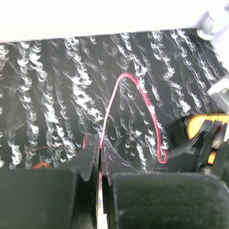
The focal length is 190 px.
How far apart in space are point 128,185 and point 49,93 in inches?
22.96

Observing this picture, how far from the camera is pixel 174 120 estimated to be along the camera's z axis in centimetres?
62.4

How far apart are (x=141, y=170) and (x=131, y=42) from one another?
484 millimetres

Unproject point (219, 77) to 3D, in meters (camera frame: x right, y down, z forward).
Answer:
(0.409, -0.142, 0.744)

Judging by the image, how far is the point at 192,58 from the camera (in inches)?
29.88

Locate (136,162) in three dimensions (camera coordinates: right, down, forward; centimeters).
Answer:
(6.2, 13.9, 54.0)

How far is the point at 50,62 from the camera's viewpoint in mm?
621

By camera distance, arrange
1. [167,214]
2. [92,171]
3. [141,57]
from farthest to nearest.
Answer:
[141,57] > [92,171] > [167,214]

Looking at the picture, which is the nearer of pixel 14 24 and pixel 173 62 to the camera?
pixel 14 24

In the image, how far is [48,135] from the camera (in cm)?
52.1

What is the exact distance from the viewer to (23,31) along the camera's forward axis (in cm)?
60.8

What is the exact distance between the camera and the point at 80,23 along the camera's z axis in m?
0.65

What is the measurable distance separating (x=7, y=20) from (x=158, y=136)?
0.59 m

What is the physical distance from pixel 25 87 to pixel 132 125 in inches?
14.06

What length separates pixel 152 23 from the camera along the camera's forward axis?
75.7 cm

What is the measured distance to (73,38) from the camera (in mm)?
682

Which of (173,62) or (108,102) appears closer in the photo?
(108,102)
